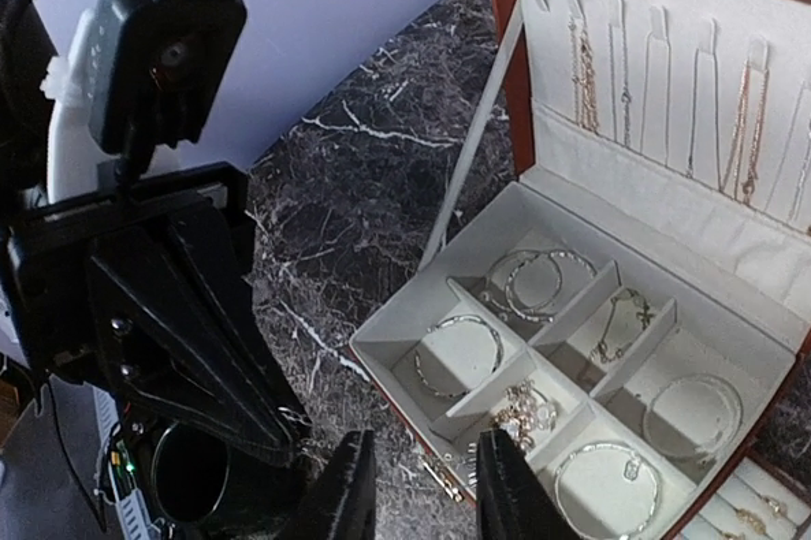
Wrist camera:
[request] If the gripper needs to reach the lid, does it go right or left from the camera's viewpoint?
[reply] right
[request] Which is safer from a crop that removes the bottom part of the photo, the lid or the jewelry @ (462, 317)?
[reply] the lid
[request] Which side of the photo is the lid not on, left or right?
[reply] left
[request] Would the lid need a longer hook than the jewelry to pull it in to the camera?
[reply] no
